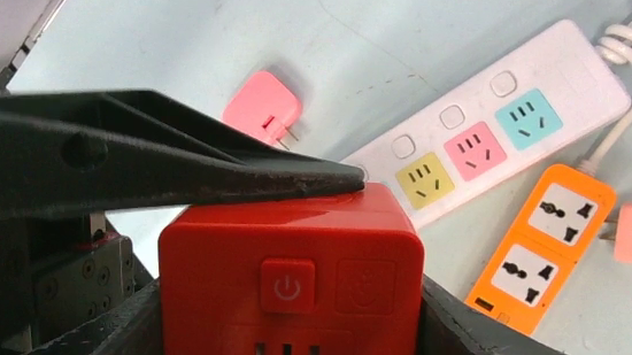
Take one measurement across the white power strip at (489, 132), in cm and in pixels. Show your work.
True size ≈ 7.7 cm
Opposite edges: (460, 86), (515, 173)
Apparent size = √((515 − 460)² + (173 − 86)²) = 103 px
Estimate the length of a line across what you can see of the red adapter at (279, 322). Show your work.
True size ≈ 5.6 cm
Opposite edges: (163, 322), (416, 322)
Apparent size = 416 − 163 = 253 px
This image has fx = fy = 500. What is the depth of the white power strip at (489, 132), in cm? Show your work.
Depth = focal length × true size ÷ apparent size = 500 × 7.7 ÷ 103 = 37.4 cm
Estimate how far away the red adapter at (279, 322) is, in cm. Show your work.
Depth = focal length × true size ÷ apparent size = 500 × 5.6 ÷ 253 = 11.1 cm
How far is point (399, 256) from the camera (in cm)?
10.7
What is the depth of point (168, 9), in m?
0.508
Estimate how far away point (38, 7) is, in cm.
62.5
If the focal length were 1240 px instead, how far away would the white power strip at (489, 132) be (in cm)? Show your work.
Depth = focal length × true size ÷ apparent size = 1240 × 7.7 ÷ 103 = 92.7 cm
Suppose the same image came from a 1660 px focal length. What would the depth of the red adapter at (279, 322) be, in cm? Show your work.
Depth = focal length × true size ÷ apparent size = 1660 × 5.6 ÷ 253 = 36.7 cm
